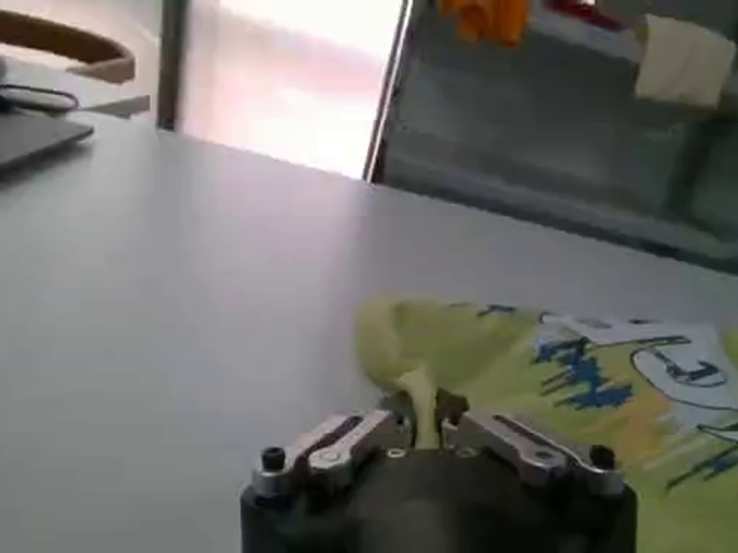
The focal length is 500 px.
Q: How far is point (x=335, y=413) from where the picture was taken?
A: 21 centimeters.
Q: How far is point (x=235, y=286) from where the picture was taken?
A: 29 centimeters.
Q: How far is point (x=511, y=290) from where the picture was taken?
A: 39 centimeters.
